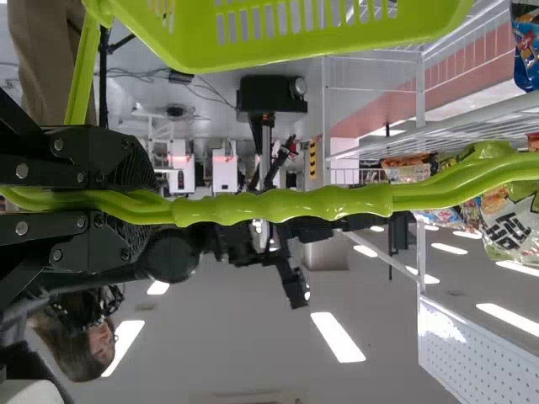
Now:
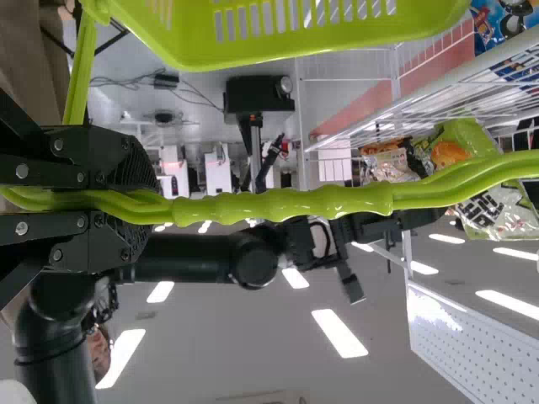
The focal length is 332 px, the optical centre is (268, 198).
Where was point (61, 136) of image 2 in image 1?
on the gripper
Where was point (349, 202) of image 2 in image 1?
moved
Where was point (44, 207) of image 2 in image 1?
on the gripper
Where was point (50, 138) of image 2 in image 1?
on the gripper
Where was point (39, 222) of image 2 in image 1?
on the gripper
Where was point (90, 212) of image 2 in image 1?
on the gripper
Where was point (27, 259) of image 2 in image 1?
on the gripper
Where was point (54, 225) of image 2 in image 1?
on the gripper
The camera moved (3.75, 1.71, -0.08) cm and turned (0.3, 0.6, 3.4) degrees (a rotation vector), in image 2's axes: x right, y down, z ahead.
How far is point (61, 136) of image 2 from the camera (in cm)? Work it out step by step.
Match in image 1: it moves with the camera, so can't triangulate
Estimated depth: about 13.8 cm
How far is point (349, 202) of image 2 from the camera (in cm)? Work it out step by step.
Match in image 1: it moved, so can't triangulate
Estimated depth: about 14.8 cm
